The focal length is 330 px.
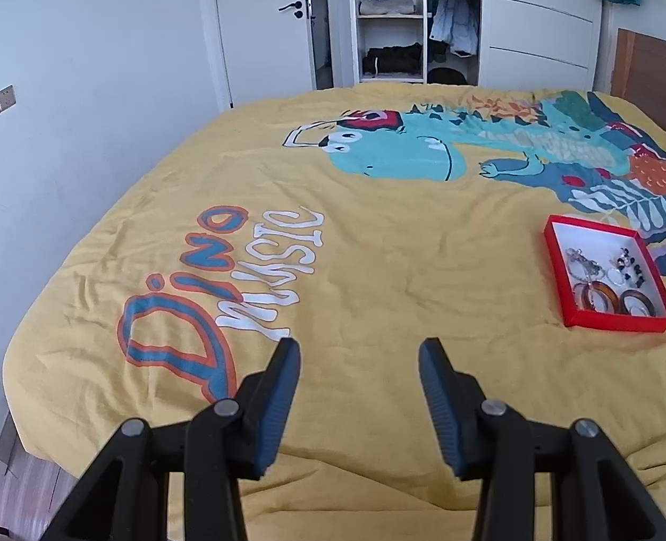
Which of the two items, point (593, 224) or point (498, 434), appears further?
point (593, 224)

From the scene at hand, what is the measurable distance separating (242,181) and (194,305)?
0.351 m

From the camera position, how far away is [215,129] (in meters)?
1.047

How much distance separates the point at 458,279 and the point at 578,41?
5.891 feet

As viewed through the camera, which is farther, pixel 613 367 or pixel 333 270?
pixel 333 270

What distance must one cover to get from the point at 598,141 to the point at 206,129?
1383mm

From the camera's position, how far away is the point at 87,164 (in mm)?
1188

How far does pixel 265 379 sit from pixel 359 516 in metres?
0.217

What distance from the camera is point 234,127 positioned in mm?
1022

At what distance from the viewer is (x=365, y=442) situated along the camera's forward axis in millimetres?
278

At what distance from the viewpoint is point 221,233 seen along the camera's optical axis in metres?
0.553

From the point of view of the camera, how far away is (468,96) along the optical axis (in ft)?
3.505

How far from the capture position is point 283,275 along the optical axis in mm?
456

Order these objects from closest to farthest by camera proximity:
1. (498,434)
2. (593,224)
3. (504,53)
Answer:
(498,434), (593,224), (504,53)

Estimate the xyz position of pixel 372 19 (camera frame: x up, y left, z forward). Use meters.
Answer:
(1.514, -0.204, 1.539)

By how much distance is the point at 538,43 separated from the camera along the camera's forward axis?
1.140 meters

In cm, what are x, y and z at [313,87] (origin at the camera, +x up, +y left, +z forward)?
(113.5, 13.8, 180.5)

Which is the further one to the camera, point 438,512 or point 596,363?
point 596,363

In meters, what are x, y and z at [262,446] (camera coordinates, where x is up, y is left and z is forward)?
(-0.044, 0.018, 0.072)

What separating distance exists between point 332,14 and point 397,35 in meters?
0.431

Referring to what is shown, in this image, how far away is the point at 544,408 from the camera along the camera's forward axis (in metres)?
0.272

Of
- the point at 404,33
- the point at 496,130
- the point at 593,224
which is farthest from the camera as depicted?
the point at 404,33

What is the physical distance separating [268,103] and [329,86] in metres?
0.887
